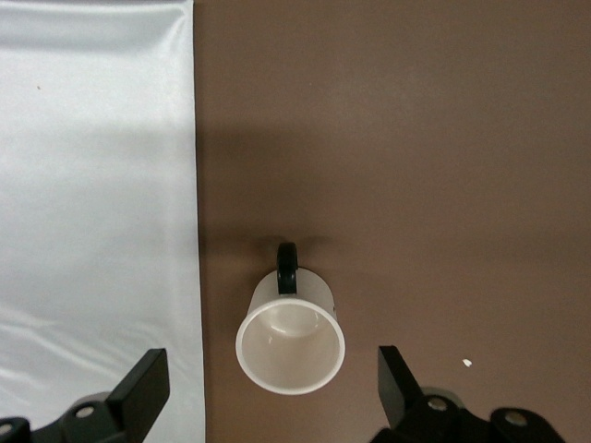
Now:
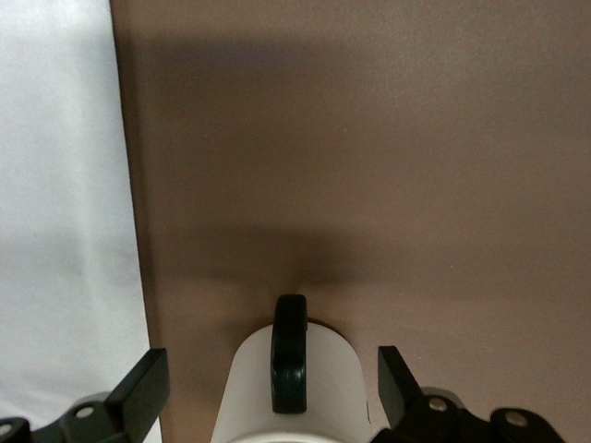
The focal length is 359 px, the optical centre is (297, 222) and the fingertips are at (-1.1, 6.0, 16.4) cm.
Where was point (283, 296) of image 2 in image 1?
[281, 243]
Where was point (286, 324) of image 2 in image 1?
[285, 254]
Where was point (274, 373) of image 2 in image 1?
[279, 276]
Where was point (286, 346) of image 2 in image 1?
[286, 261]
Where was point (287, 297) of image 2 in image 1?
[284, 244]
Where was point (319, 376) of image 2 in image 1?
[304, 286]
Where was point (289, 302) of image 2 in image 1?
[285, 245]
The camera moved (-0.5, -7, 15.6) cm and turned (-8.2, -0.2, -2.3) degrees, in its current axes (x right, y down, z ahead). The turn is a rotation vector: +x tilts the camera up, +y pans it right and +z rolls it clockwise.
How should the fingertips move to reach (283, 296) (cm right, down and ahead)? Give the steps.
In image 1: (281, 243)
Lens distortion: small
With the camera's turn undone = (281, 243) rotated by (8.2, 0.2, 2.3) degrees = (282, 191)
Disparity in y = 191 - 296 = -105 px
Pixels from centre = 191 - 222 = -31 px
Depth = (focal length · move down - pixels from centre · move ahead) / disparity = (359 · (-7) - (-31) · 15.6) / (-105) = (-2513 - (-483.6)) / (-105) = -2029.4 / (-105) = 19.3 cm
Right of the camera = (x - centre x) · depth / focal length = (283 - 297) · 19.3 / 359 = -0.8 cm
Down from the camera = (y - centre y) · depth / focal length = (296 - 222) · 19.3 / 359 = 4.0 cm
Offset = (right, down, depth) - fingertips = (-0.8, 4.0, 19.3) - (-1.1, 6.0, 16.4) = (0.3, -2.0, 2.9) cm
Would the fingertips close on that exact spot? no
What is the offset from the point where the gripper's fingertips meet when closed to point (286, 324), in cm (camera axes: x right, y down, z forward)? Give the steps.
In image 1: (285, 254)
Lens distortion: small
With the camera's turn undone = (285, 254) rotated by (8.2, 0.2, 2.3) degrees = (286, 202)
Disparity in y = 202 - 324 = -122 px
Pixels from centre = 202 - 222 = -20 px
Depth = (focal length · move down - pixels from centre · move ahead) / disparity = (359 · (-7) - (-20) · 15.6) / (-122) = (-2513 - (-312)) / (-122) = -2201 / (-122) = 18.0 cm
Right of the camera = (x - centre x) · depth / focal length = (286 - 297) · 18.0 / 359 = -0.6 cm
Down from the camera = (y - centre y) · depth / focal length = (324 - 222) · 18.0 / 359 = 5.1 cm
Offset = (right, down, depth) - fingertips = (-0.6, 5.1, 18.0) - (-1.1, 6.0, 16.4) = (0.5, -0.9, 1.6) cm
Would the fingertips close on that exact spot? no
